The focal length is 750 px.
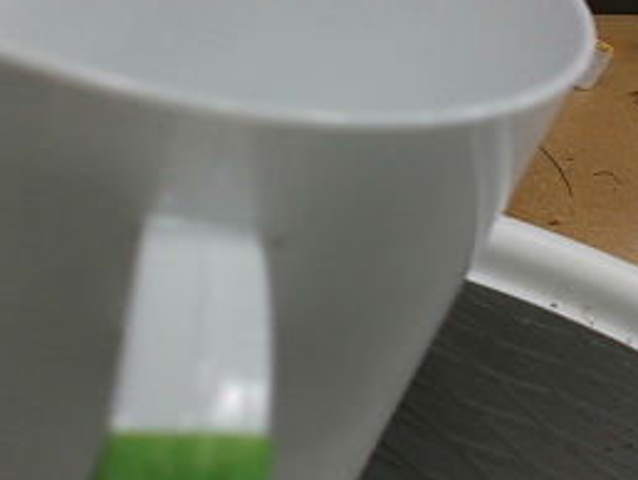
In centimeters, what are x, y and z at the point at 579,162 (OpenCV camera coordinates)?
(22.2, -6.7, 65.1)

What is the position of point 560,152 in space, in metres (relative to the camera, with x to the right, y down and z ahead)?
(0.208, -0.076, 0.659)

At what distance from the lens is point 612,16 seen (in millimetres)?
1051

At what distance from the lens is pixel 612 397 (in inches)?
6.03

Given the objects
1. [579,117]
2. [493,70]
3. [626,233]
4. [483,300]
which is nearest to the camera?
[493,70]

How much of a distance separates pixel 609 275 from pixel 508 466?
57 millimetres

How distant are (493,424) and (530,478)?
0.01 meters

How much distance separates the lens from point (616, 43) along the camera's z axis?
951 millimetres

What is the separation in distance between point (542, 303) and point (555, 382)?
23mm

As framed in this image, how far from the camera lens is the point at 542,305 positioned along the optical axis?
0.17 m

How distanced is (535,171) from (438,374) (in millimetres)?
502

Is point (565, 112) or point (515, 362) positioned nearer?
point (515, 362)

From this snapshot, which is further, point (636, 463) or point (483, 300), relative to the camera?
point (483, 300)

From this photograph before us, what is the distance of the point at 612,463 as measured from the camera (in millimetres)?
140

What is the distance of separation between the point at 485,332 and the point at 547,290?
2.1 centimetres

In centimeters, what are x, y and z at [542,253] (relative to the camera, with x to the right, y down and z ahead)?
(5.0, 0.3, 17.1)

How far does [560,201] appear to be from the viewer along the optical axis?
58.7 centimetres

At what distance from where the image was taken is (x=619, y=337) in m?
0.17

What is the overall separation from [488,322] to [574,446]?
1.23 inches

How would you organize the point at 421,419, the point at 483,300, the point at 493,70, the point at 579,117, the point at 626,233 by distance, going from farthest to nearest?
the point at 579,117 → the point at 626,233 → the point at 483,300 → the point at 421,419 → the point at 493,70

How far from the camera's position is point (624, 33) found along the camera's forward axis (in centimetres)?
99.6

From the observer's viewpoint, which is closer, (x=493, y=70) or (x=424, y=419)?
(x=493, y=70)

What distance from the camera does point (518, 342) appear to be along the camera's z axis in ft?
0.52
